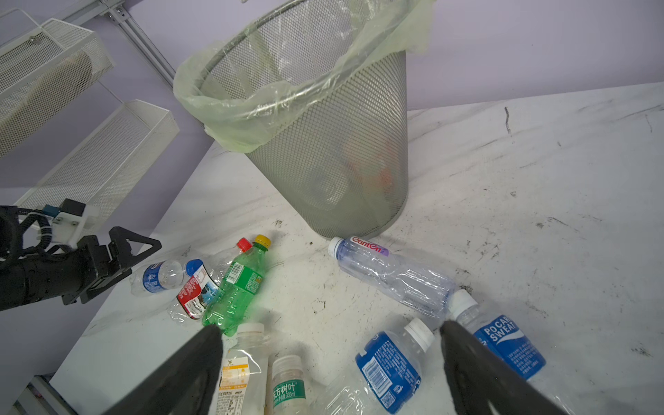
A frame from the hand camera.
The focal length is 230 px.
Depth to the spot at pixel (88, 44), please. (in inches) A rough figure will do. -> about 17 inches
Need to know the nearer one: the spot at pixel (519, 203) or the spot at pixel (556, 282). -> the spot at pixel (556, 282)
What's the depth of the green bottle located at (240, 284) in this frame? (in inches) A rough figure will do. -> about 15 inches
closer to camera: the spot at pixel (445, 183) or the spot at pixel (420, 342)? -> the spot at pixel (420, 342)
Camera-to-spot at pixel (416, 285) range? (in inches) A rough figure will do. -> about 12 inches
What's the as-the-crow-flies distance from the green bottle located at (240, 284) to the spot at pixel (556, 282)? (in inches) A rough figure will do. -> about 17 inches
